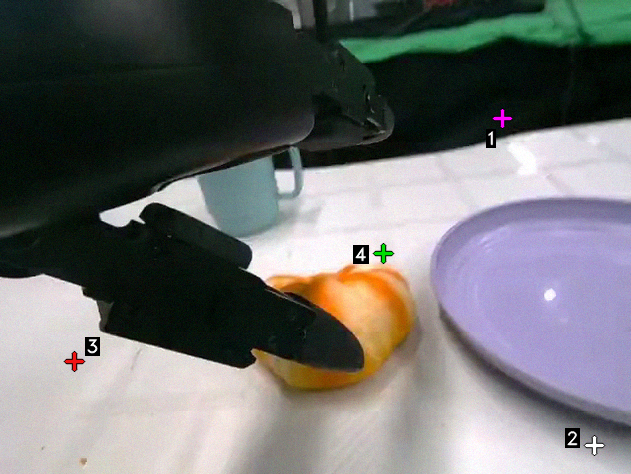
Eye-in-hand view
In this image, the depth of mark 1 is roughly 73 cm.
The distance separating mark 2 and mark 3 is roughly 31 cm.
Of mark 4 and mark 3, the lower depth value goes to mark 3.
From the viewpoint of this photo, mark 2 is 17 cm away.
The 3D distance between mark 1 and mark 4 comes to 54 cm.
